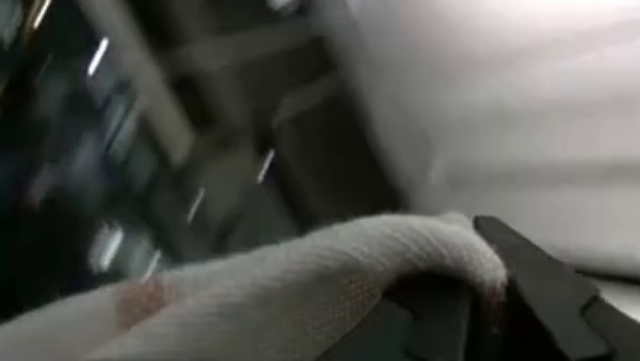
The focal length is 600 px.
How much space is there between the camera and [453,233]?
0.274 feet

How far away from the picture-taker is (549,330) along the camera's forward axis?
0.204 ft

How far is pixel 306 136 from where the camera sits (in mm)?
2714

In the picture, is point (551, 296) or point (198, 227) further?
point (198, 227)

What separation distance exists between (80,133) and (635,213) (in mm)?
2274

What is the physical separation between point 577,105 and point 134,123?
1871 mm

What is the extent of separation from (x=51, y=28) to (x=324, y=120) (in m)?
1.209

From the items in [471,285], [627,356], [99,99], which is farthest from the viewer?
[99,99]

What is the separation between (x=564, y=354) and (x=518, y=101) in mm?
2247

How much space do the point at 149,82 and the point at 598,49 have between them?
1.884 metres

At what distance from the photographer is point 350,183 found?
2799 mm

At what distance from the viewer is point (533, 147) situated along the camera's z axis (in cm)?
222.1

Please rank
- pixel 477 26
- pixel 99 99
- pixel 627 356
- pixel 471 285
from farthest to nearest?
pixel 99 99
pixel 477 26
pixel 471 285
pixel 627 356

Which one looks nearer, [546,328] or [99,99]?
[546,328]

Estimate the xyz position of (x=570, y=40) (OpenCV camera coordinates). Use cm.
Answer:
(81.4, -45.6, 184.6)

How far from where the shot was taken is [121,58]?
2728mm

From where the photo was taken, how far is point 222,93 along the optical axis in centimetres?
266.7

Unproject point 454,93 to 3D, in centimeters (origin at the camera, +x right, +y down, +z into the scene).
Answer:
(55.3, -35.3, 239.8)

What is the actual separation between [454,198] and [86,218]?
5.368 ft

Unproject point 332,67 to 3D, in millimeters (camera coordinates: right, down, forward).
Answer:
(62, -521, 2774)

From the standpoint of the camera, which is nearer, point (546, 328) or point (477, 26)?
point (546, 328)

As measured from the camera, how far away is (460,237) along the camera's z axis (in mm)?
83

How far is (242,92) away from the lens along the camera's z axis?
261.6 cm
